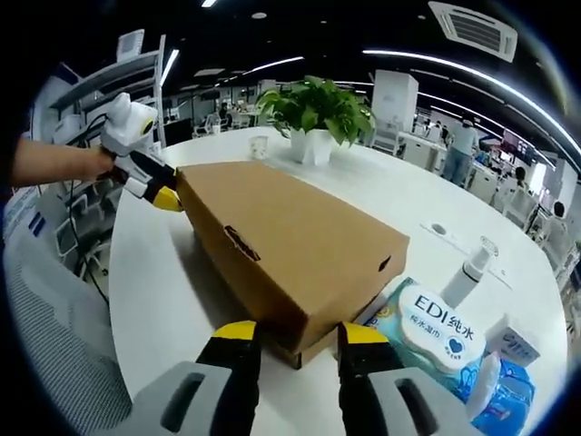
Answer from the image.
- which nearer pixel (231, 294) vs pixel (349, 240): Pixel (349, 240)
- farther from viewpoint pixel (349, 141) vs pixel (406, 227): Pixel (349, 141)
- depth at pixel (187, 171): 21.9 centimetres
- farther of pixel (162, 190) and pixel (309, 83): Pixel (309, 83)
